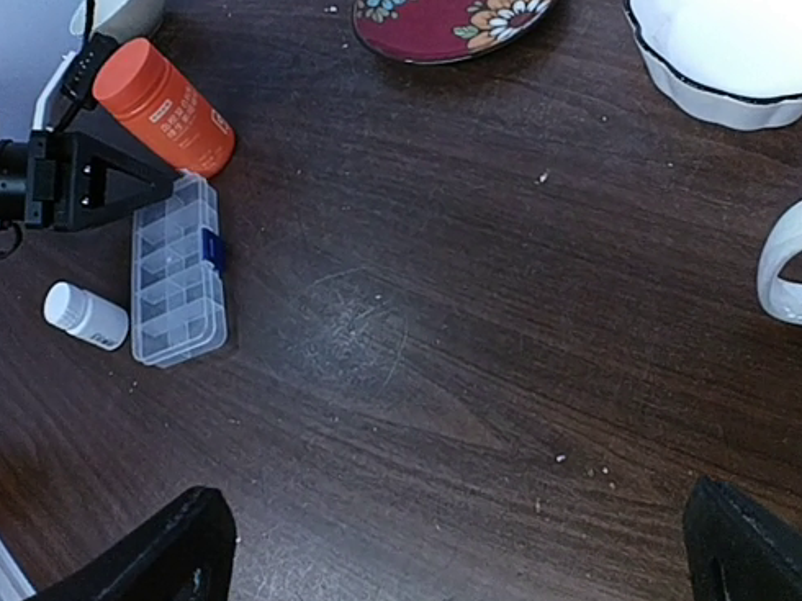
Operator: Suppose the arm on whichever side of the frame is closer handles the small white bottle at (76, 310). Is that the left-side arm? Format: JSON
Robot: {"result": "yes"}
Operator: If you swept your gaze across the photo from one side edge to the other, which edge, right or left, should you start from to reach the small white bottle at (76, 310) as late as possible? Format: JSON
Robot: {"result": "right"}
